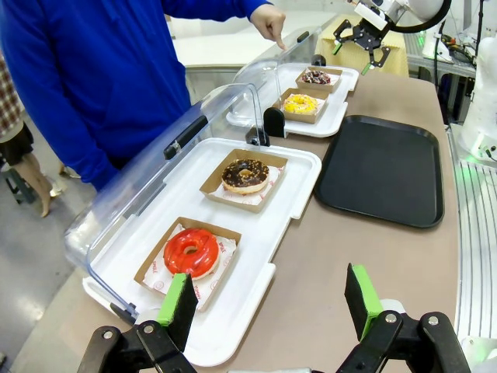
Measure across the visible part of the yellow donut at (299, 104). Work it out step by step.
Actual size: about 9.1 cm
Edges: (284, 102), (317, 105)
Size in the image = sqrt((317 - 284)^2 + (105 - 102)^2) = 33 px
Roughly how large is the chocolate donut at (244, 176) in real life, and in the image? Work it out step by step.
Actual size: about 9.1 cm
Edges: (222, 176), (268, 176)
Size in the image = 268 - 222 = 46 px
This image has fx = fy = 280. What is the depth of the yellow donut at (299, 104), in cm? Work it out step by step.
Distance from the camera = focal length * actual size / size in the image = 280 * 9.1 / 33 = 77.2 cm
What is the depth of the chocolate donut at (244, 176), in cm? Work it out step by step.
Distance from the camera = focal length * actual size / size in the image = 280 * 9.1 / 46 = 55.4 cm
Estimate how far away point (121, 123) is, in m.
0.616
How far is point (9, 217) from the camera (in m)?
2.206
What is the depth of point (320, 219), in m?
0.493
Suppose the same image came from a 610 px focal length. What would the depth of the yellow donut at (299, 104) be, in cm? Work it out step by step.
Distance from the camera = focal length * actual size / size in the image = 610 * 9.1 / 33 = 168.2 cm
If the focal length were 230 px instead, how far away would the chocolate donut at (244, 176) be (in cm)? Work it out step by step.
Distance from the camera = focal length * actual size / size in the image = 230 * 9.1 / 46 = 45.5 cm
